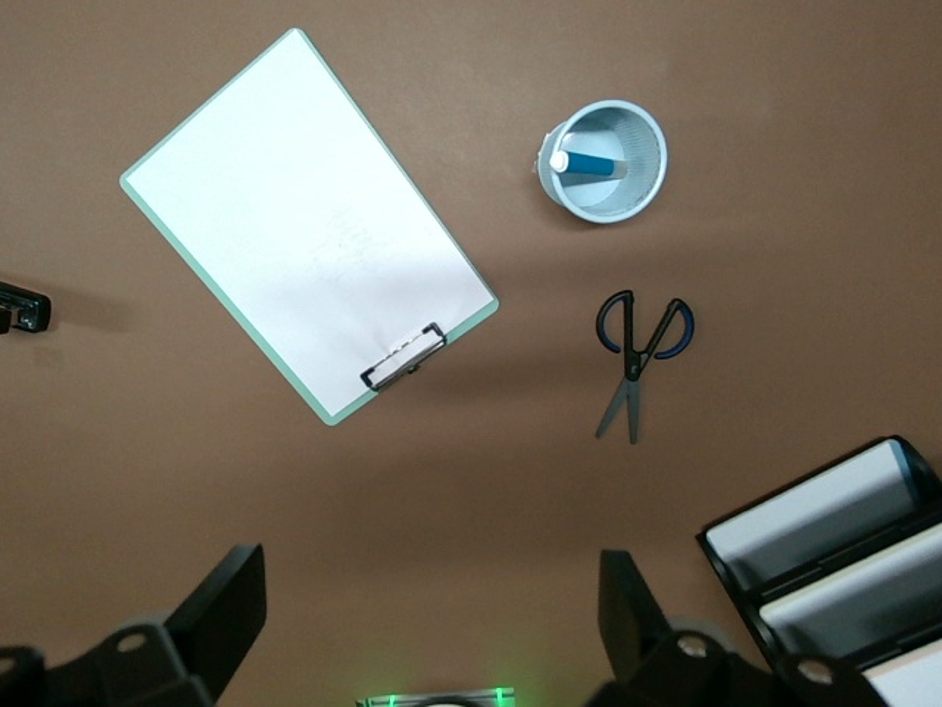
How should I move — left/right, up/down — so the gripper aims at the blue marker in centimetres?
8.2 cm right; 17.1 cm up
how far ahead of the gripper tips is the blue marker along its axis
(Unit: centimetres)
27.5 cm
